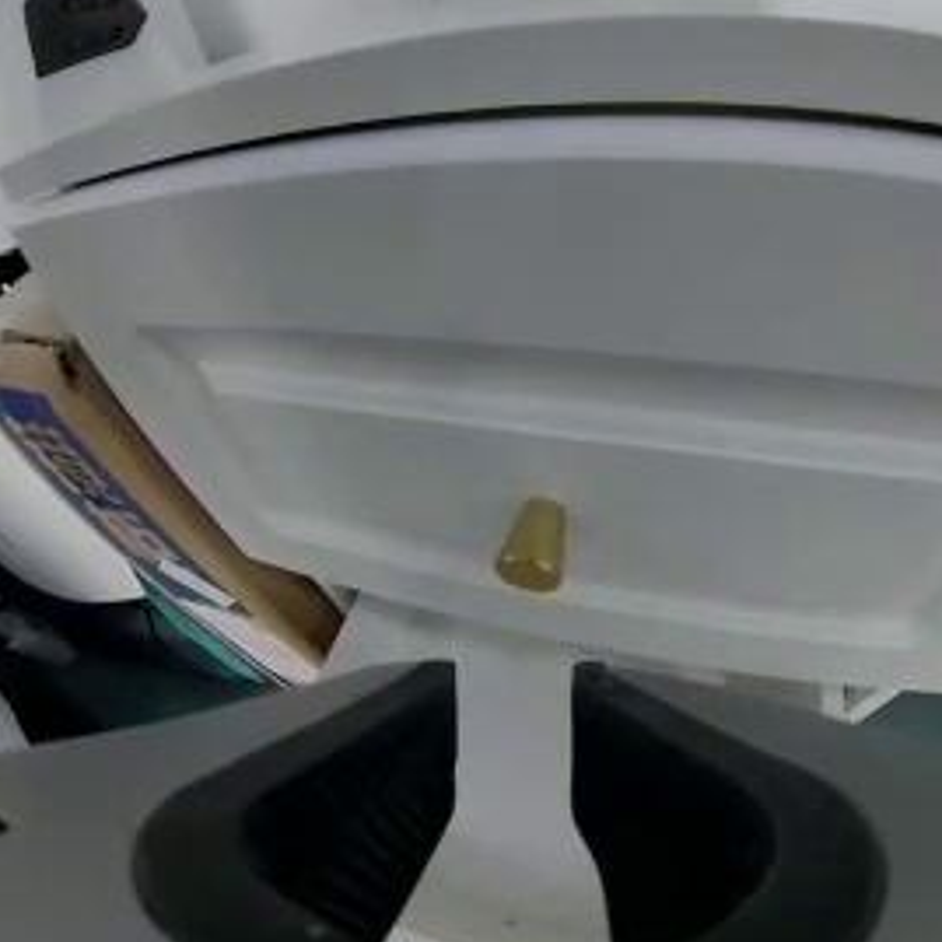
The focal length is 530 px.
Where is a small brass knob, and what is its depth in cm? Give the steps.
Location: (530, 544)
Opposite edges: (525, 591), (537, 497)
Size in pixels = sqrt((537 - 525)^2 + (591 - 497)^2) = 95 px
Physical size: about 2.7 cm
Depth = focal length * physical size / size in pixels = 530 * 2.7 / 95 = 15.1 cm
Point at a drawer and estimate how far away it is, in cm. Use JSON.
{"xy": [572, 463], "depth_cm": 14.5}
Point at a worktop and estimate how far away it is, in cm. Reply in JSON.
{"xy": [779, 99], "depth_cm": 7.4}
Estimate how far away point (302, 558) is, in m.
0.256
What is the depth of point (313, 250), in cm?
11.8
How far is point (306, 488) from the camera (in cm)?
20.2
